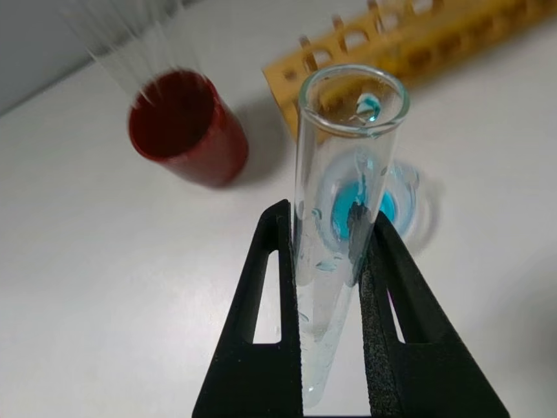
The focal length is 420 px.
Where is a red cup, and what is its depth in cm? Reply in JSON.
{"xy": [185, 130], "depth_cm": 38.8}
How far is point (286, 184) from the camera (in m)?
0.398
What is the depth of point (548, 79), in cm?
35.4
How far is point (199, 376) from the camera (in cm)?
38.1
